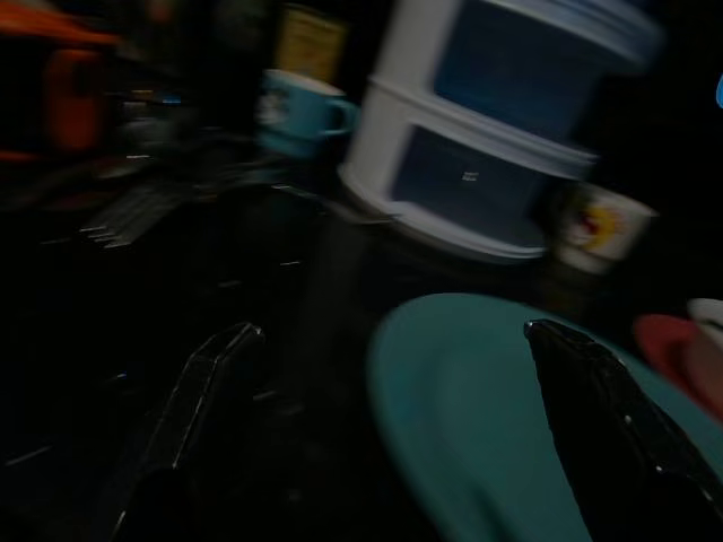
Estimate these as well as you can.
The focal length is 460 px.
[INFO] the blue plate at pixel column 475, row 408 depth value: 0.233 m
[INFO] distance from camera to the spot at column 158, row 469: 0.065 m
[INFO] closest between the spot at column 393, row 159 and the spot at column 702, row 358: The spot at column 702, row 358
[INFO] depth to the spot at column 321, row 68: 0.557 m
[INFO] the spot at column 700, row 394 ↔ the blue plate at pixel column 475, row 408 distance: 0.185 m
